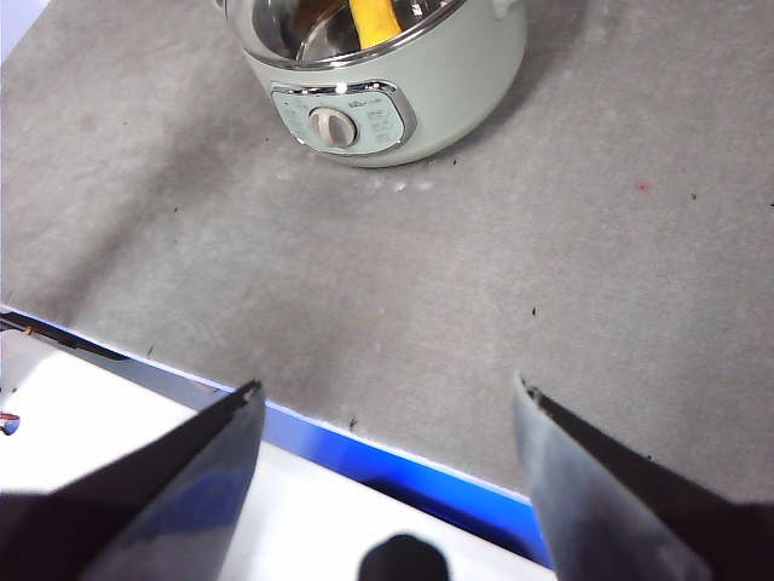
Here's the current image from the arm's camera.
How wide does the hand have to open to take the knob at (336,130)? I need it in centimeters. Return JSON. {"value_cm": 3.9}
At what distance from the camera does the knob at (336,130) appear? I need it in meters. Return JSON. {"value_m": 0.435}
